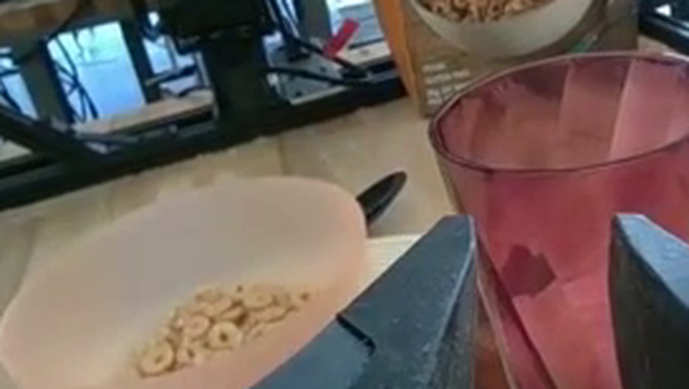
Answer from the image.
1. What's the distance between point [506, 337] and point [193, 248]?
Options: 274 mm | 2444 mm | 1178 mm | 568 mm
274 mm
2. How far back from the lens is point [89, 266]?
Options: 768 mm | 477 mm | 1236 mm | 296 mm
477 mm
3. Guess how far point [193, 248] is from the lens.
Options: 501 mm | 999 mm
501 mm
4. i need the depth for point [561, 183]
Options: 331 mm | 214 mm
214 mm
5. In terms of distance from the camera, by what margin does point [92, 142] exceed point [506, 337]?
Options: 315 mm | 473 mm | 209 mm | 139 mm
473 mm
